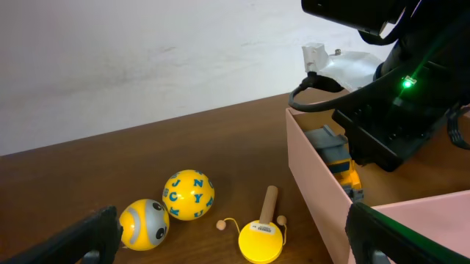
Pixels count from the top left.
[request] Tell me how wide the ball at (188, 191) is.
[reply] It's about 0.062m across.
[request] how far away is the ball at (188, 191) from the camera in this shot
[reply] 0.281m.
[request] Estimate the distance from the camera to the wooden handle.
[reply] Roughly 0.313m from the viewpoint.
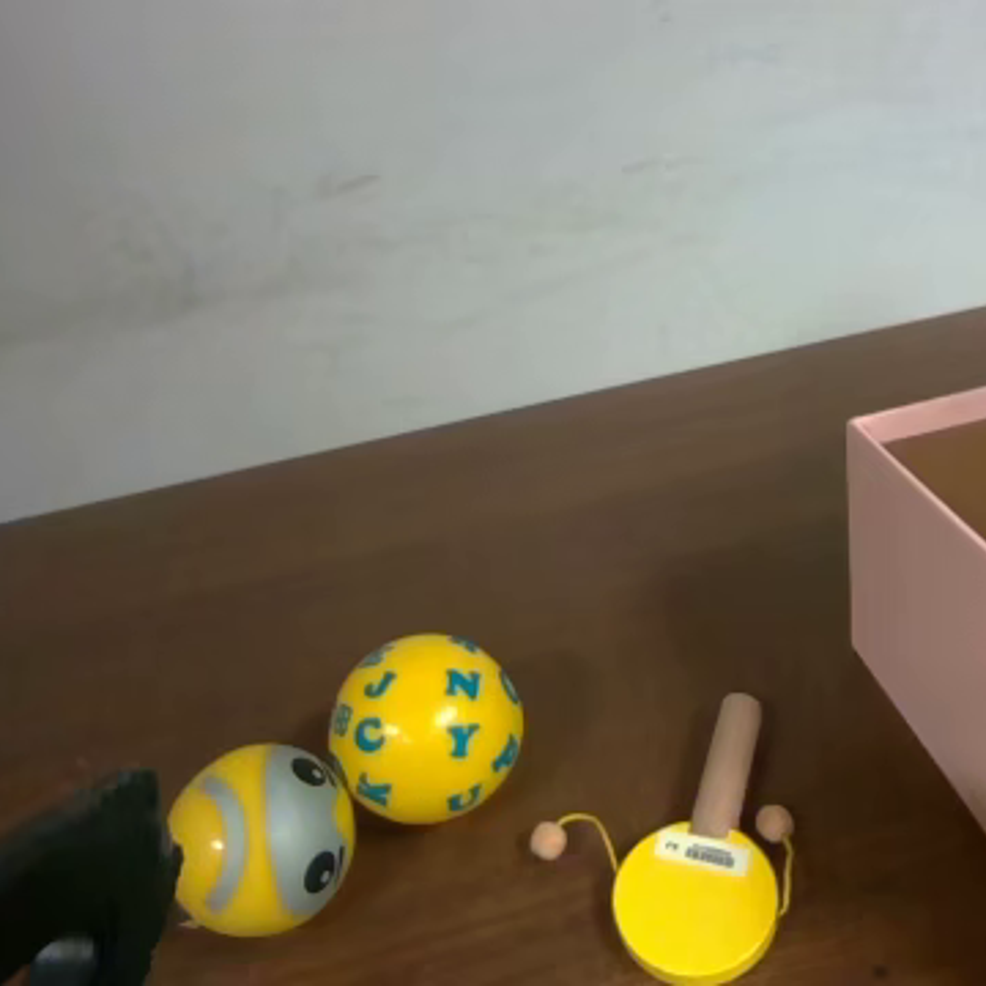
[request] how far away is the wooden handle from the camera in this shot
[reply] 0.313m.
[request] Estimate the distance from the camera to the ball at (425, 713).
[reply] Roughly 0.281m from the viewpoint.
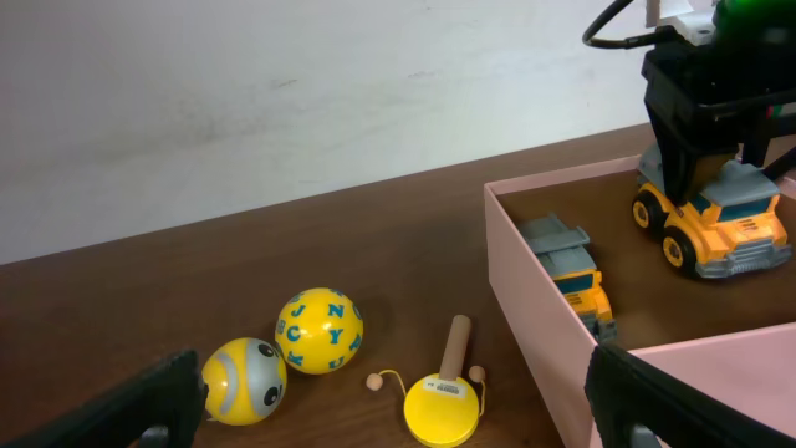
[request] how far away is the wooden handle from the camera in this shot
[reply] 0.313m.
[request] Estimate the distance from the camera to the ball at (319, 324).
[reply] Roughly 0.281m from the viewpoint.
